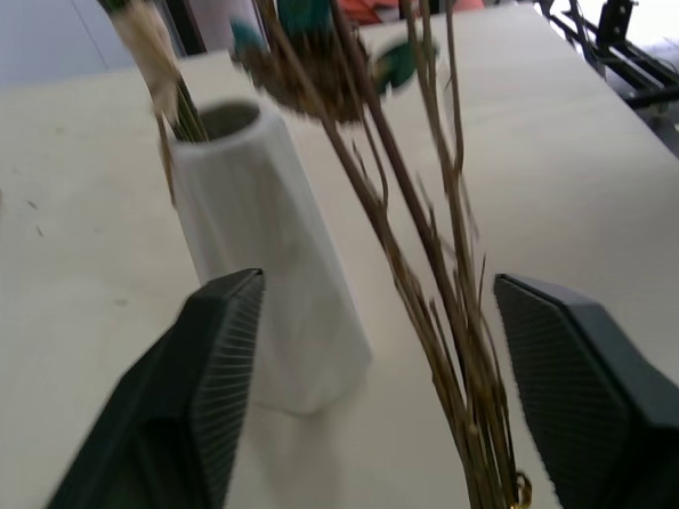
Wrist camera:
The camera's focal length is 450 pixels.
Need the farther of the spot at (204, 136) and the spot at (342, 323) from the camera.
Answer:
The spot at (342, 323)
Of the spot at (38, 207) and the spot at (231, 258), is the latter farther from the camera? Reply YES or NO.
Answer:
NO
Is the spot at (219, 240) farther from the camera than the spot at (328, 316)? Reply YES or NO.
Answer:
NO
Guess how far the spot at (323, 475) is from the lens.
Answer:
21 centimetres
